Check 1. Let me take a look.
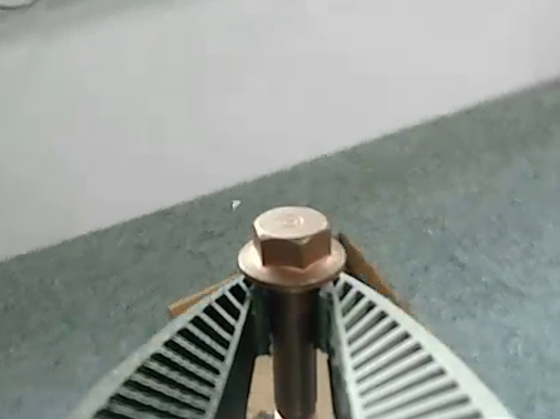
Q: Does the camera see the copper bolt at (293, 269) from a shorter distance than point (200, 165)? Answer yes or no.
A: Yes
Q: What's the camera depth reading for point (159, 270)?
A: Depth: 531mm.
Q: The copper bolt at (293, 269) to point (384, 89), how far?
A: Roughly 524mm in a straight line.
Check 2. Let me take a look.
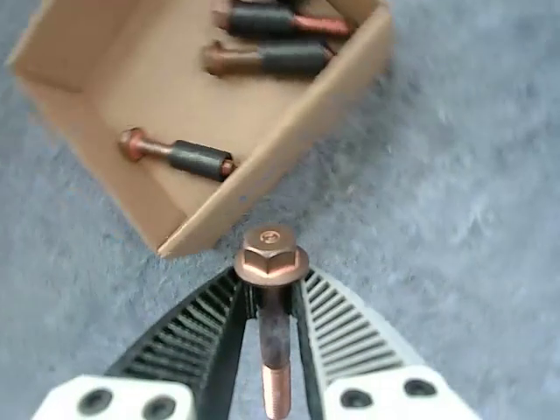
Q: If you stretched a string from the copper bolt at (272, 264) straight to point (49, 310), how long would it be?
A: Straight line: 247mm.
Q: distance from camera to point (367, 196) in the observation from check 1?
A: That's 564mm.
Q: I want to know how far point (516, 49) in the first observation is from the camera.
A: The camera is 623mm from point (516, 49) in the first observation.
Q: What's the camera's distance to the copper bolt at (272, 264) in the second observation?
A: Somewhere near 115mm.
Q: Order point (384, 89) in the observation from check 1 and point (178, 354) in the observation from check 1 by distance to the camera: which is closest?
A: Looks like point (178, 354) in the observation from check 1.
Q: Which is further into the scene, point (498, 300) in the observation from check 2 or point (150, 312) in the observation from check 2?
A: I'd go with point (150, 312) in the observation from check 2.
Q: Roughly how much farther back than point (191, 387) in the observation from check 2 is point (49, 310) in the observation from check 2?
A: 210mm more distance.
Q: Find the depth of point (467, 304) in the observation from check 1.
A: The depth is 445mm.
